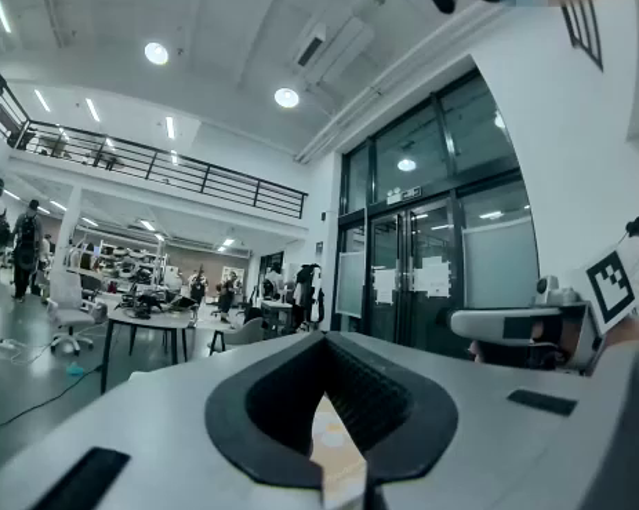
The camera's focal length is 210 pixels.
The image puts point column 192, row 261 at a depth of 6.46 metres.
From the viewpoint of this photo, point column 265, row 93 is 4.26 metres away.
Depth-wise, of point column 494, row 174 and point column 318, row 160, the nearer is point column 494, row 174.
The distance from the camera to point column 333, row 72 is 3.11 metres.
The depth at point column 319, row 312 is 3.76 metres.
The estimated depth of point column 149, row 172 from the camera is 3.45 metres.
